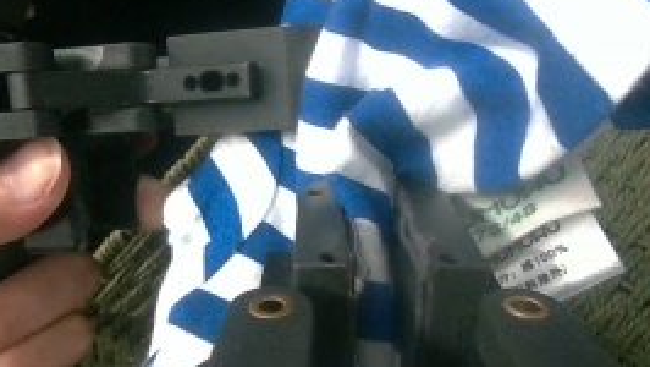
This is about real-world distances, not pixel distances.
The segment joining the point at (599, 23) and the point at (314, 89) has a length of 5 cm.
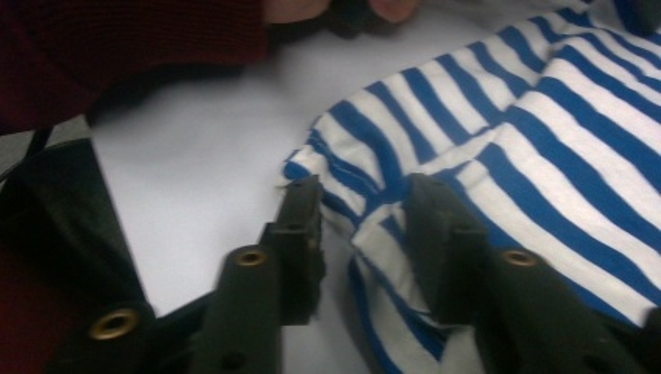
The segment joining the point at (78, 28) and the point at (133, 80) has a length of 5 cm.
